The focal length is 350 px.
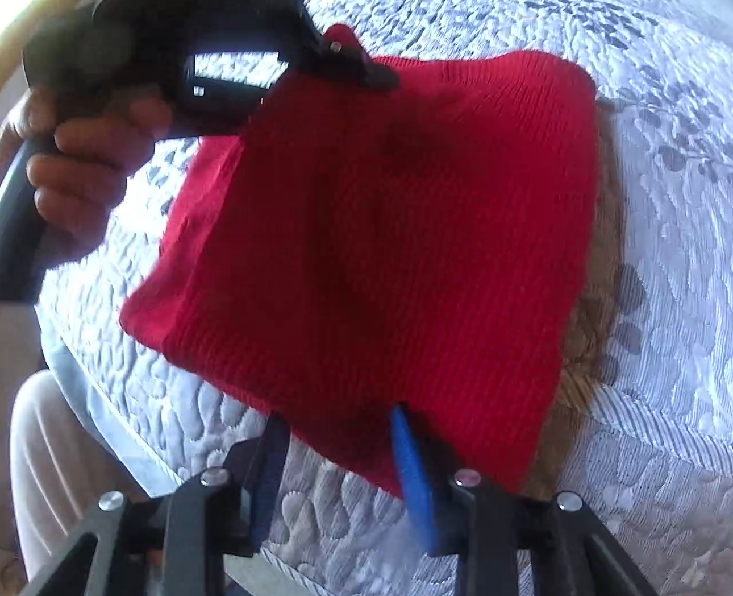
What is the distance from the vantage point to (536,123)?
5.98 inches

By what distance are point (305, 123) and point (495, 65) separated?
0.457 ft

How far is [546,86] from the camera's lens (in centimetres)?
15.6

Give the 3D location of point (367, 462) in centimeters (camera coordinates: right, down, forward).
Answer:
(0.1, 6.8, 13.5)

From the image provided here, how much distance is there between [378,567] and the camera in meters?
0.135

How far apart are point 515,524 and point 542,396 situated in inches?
2.93

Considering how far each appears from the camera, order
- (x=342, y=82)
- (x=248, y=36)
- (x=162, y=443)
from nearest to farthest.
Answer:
(x=248, y=36) → (x=342, y=82) → (x=162, y=443)

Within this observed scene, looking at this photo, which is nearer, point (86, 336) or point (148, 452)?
point (148, 452)

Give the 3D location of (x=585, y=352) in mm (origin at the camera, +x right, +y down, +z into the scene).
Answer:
(103, 23, 139)

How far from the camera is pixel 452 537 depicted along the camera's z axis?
6.3cm

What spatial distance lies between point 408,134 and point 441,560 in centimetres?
21.2

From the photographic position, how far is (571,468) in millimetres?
121

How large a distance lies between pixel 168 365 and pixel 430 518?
20.1 cm

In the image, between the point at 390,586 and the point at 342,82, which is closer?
the point at 390,586

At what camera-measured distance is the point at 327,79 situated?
152 mm

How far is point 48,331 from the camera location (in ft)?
0.991

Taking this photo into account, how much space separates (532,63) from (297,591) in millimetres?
348

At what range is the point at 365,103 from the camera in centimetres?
16.7

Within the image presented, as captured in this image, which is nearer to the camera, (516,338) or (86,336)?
(516,338)

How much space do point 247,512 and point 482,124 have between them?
0.634 ft

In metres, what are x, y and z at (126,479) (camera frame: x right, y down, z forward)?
(-0.224, 0.166, 0.238)

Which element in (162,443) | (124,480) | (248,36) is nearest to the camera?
(248,36)

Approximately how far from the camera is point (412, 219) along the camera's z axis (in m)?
0.155
